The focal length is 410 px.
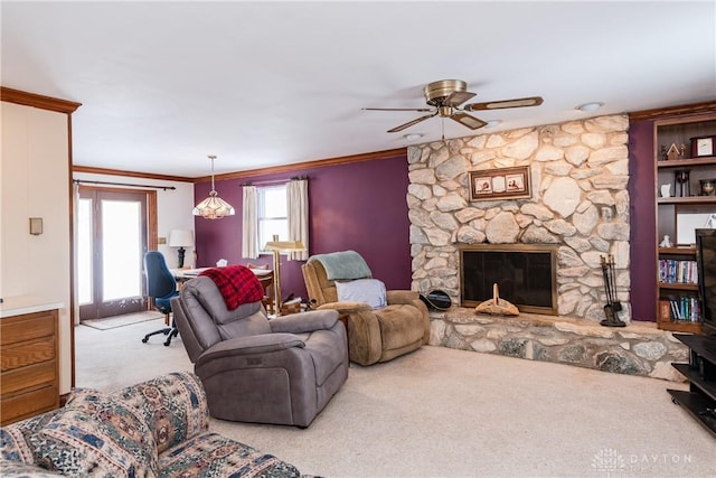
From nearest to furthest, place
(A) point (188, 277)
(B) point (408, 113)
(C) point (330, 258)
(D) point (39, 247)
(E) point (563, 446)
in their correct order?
(E) point (563, 446)
(D) point (39, 247)
(B) point (408, 113)
(C) point (330, 258)
(A) point (188, 277)

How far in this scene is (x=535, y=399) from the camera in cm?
309

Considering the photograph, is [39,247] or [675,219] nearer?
[39,247]

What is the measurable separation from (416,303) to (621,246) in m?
2.04

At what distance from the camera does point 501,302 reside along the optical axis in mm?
4398

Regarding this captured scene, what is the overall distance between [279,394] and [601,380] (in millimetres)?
2656

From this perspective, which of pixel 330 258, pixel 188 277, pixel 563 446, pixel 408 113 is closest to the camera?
pixel 563 446

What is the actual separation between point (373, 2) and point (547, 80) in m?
1.66

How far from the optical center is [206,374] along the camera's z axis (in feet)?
9.18

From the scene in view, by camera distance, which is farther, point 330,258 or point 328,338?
point 330,258

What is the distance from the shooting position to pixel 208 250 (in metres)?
7.51

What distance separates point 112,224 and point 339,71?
5.43 metres

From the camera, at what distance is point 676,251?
3625 millimetres

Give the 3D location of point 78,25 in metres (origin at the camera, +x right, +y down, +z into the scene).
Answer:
(-1.37, -1.05, 2.03)

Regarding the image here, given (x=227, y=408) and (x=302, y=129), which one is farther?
(x=302, y=129)

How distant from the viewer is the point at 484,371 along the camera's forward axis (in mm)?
3717

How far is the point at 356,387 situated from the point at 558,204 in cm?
272

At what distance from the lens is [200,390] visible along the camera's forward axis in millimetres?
1857

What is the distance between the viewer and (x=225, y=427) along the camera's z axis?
9.04ft

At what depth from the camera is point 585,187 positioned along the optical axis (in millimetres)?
4051

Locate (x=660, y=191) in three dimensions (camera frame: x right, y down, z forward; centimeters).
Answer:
(278, -43, 379)

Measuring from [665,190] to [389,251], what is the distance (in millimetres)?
2983

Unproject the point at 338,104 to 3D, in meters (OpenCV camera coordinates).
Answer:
(-0.16, -1.11, 3.41)
